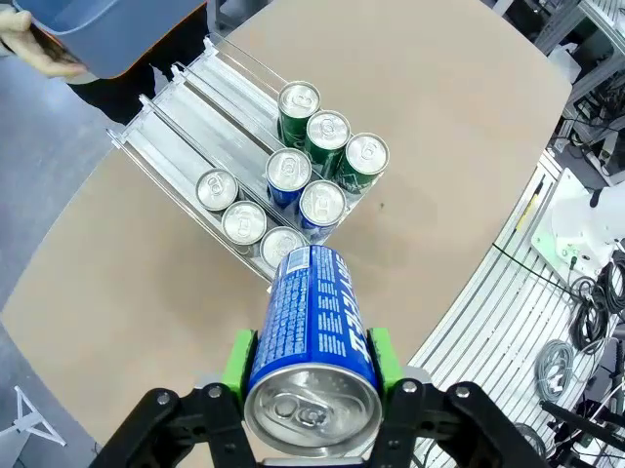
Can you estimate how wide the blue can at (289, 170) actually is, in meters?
0.049 m, roughly.

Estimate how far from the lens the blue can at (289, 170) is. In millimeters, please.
389 mm or so.

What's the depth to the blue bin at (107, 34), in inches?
Maybe 9.5 in.

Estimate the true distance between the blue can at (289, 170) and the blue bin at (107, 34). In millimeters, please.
The distance is about 243 mm.

